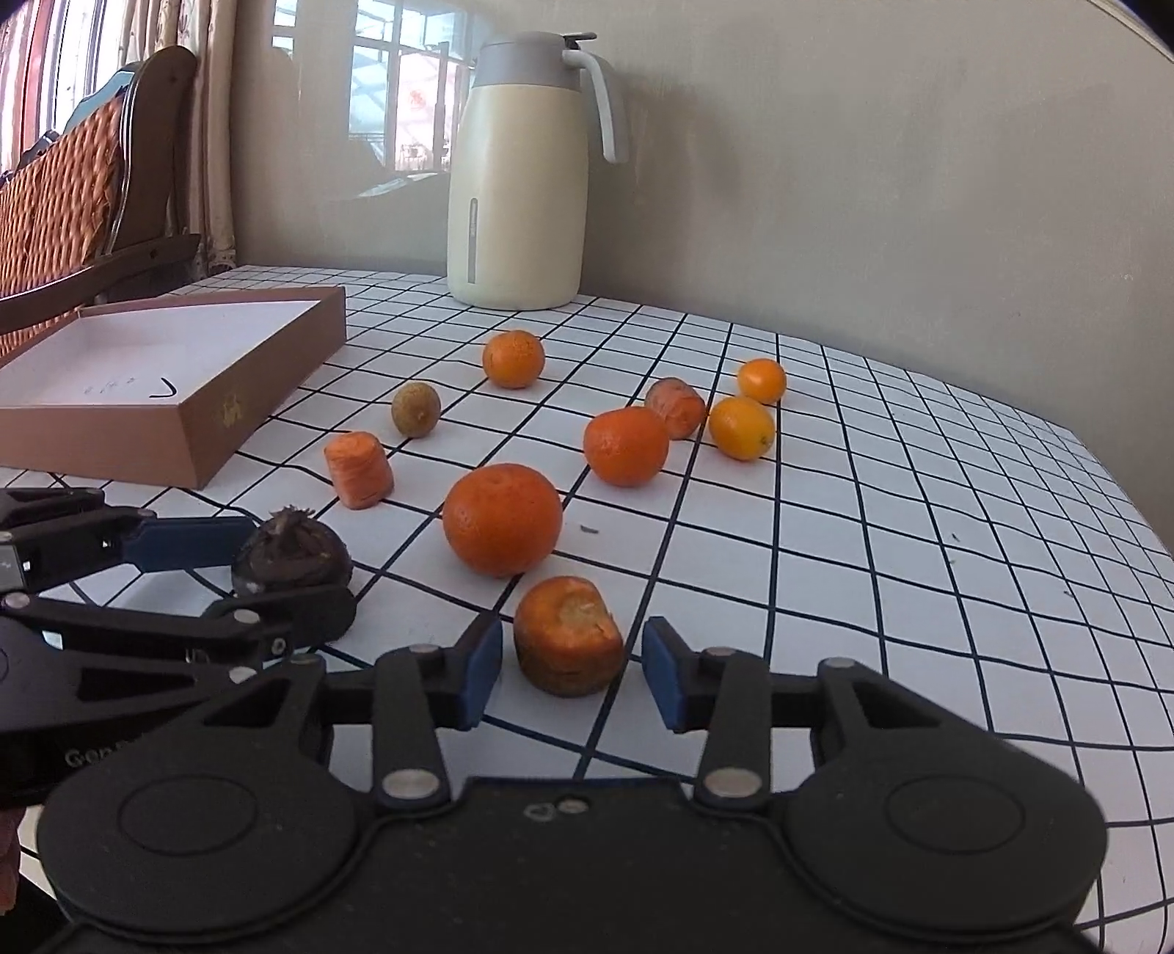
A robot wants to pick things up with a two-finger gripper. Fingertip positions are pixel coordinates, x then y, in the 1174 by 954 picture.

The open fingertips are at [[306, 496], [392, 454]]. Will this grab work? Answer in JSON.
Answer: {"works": true}

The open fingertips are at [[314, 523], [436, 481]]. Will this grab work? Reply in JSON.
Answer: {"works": false, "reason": "slips"}

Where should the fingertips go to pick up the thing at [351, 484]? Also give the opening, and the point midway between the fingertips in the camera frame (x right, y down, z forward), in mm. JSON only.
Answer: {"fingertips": [[308, 492], [416, 473]], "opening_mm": 51, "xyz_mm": [-94, -7, 233]}

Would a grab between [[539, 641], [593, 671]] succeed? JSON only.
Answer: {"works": false, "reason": "too_narrow"}

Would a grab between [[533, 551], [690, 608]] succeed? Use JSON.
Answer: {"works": false, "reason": "misses"}

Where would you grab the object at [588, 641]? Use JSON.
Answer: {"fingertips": [[480, 644], [652, 660]]}

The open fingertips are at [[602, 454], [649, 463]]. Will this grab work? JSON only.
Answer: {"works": false, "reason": "too_narrow"}

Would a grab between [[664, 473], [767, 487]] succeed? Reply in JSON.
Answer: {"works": false, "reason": "finger_hits_object"}

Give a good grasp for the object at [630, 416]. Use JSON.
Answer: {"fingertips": [[570, 460], [677, 470]]}

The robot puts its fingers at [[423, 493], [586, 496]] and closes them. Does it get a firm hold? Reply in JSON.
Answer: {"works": false, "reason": "misses"}

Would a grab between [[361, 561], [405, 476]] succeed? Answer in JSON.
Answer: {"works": false, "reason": "misses"}

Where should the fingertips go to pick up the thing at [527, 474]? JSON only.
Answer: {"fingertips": [[411, 542], [593, 545]]}

